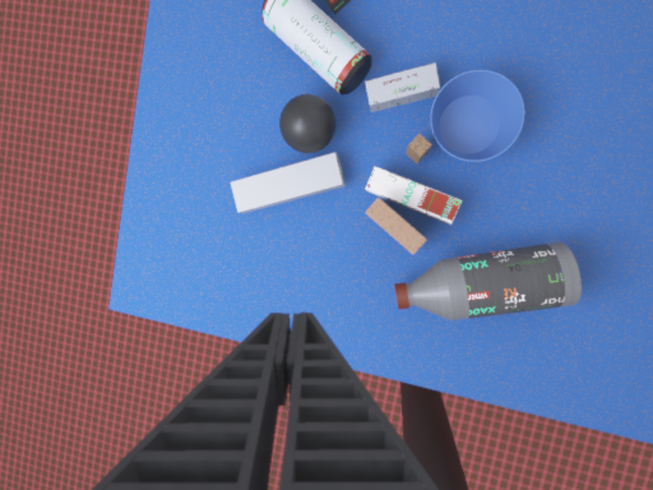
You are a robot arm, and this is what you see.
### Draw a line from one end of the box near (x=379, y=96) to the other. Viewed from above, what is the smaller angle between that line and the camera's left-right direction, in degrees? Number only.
12

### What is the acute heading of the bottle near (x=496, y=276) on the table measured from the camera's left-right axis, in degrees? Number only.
10

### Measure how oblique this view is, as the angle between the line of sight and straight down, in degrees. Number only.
10

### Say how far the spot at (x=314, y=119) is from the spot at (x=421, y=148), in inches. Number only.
4.7

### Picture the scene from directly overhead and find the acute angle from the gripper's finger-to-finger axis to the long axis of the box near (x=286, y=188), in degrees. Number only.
14

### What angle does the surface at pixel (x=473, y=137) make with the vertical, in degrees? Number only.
90

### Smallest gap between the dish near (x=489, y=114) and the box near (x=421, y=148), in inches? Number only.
0.3

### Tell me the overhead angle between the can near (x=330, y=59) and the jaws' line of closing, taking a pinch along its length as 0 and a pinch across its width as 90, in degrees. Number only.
44

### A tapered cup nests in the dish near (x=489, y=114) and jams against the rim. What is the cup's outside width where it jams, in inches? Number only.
3.7

